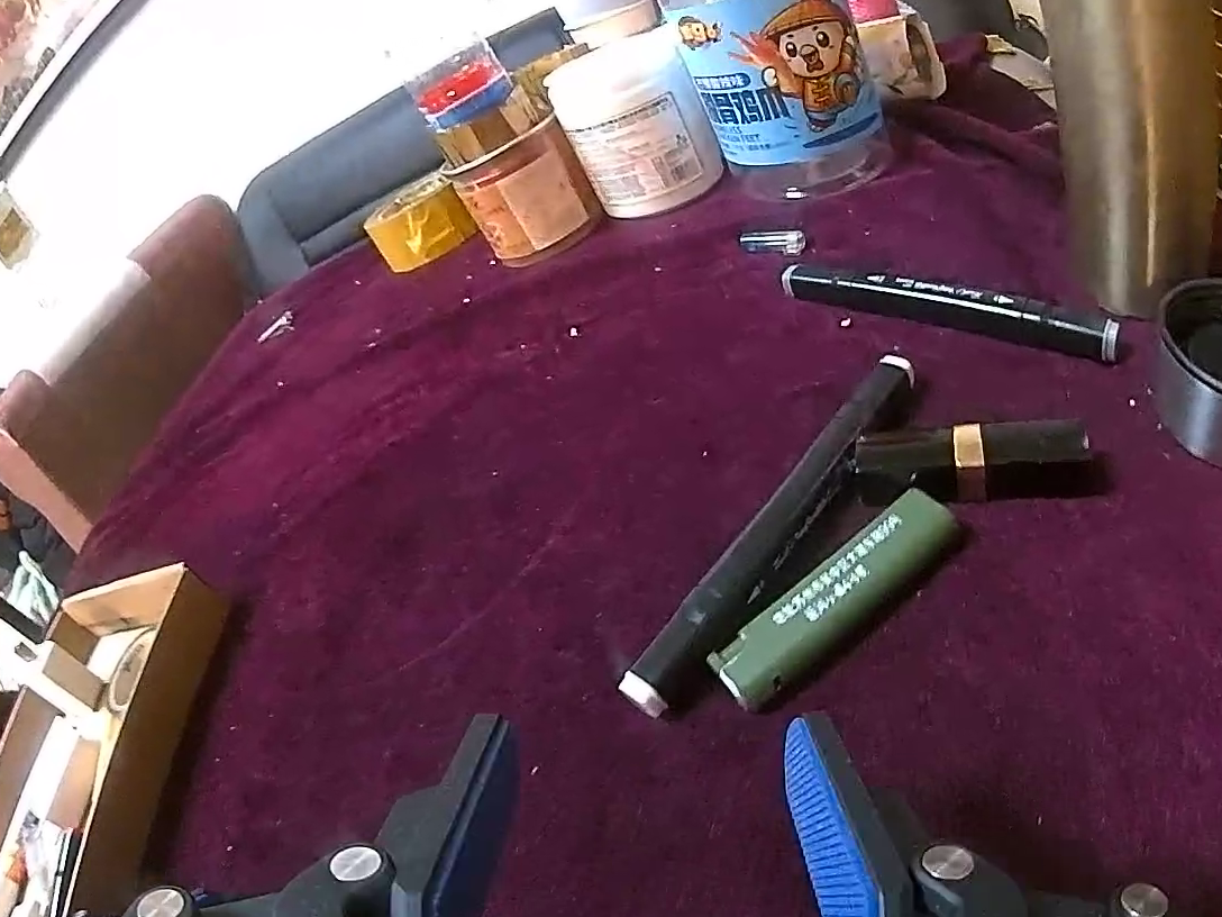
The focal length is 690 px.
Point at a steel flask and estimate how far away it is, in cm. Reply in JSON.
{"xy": [1123, 96], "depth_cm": 14.9}
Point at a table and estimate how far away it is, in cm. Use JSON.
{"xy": [498, 470], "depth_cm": 29.7}
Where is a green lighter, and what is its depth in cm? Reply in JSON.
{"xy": [837, 601], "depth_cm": 17.8}
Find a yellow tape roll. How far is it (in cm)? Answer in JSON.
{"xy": [421, 230], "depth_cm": 50.3}
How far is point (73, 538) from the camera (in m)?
1.170
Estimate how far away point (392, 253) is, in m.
0.528
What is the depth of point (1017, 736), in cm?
14.9
